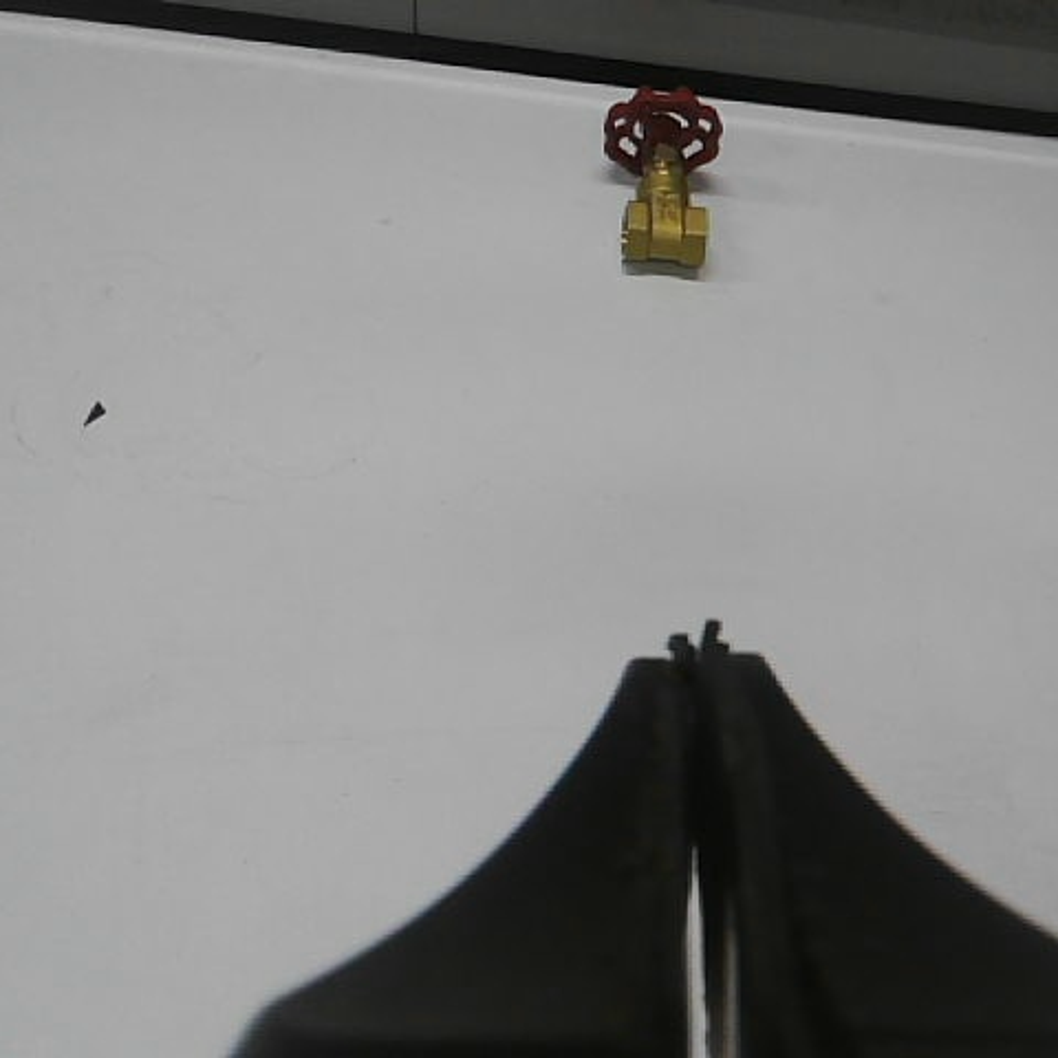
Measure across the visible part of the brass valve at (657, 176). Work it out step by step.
Real size ≈ 7.3 cm
Edge pixels: (649, 258), (666, 94)
Size in the image = √((666 − 649)² + (258 − 94)²) = 165 px
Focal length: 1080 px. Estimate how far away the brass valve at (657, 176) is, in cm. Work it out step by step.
Depth = focal length × real size ÷ size in the image = 1080 × 7.3 ÷ 165 = 47.8 cm
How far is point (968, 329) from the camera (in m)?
0.476
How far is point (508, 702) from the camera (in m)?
0.334
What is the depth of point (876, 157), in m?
0.543
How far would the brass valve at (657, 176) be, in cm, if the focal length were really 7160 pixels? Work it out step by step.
Depth = focal length × real size ÷ size in the image = 7160 × 7.3 ÷ 165 = 316.8 cm
